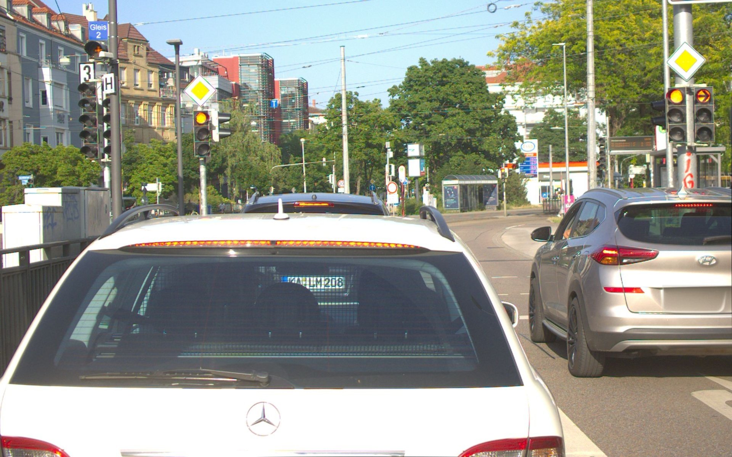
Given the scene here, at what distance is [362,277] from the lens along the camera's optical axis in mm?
3693

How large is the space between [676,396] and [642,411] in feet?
2.51

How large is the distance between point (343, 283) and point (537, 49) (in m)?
69.7

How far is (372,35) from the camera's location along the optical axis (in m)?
58.2

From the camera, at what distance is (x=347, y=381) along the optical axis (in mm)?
3444

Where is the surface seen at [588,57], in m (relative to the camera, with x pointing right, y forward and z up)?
(13.26, 76.85, 9.75)

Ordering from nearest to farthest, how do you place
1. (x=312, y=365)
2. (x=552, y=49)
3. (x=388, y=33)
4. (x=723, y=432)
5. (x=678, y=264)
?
(x=312, y=365), (x=723, y=432), (x=678, y=264), (x=388, y=33), (x=552, y=49)

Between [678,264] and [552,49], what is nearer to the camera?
[678,264]

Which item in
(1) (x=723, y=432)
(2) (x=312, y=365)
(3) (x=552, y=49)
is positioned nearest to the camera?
(2) (x=312, y=365)

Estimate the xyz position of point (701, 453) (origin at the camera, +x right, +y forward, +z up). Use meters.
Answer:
(2.09, 8.09, -1.42)

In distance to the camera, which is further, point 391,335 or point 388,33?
point 388,33

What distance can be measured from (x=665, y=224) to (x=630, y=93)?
5846cm

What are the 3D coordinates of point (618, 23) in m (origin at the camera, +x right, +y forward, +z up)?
(13.35, 68.43, 10.46)

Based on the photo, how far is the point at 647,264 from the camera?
10.5 m

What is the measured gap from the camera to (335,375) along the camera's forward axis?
342cm

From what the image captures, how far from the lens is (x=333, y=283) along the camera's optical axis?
143 inches

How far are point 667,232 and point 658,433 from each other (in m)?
2.24

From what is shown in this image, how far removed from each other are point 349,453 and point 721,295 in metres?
7.60

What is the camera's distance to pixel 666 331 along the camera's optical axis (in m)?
10.4

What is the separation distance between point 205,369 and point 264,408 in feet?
0.82

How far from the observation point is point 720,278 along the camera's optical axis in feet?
34.2

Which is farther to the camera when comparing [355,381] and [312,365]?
[312,365]

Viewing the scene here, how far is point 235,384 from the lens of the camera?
10.9 ft
